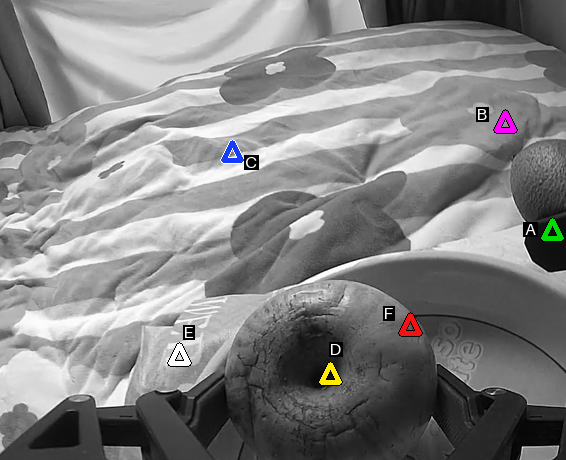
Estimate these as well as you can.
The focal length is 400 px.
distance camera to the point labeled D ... 11.0 cm
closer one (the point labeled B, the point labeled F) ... The point labeled F
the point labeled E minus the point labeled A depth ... 9.5 cm
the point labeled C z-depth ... 71.2 cm
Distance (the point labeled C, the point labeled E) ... 55.3 cm
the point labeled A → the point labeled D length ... 8.3 cm
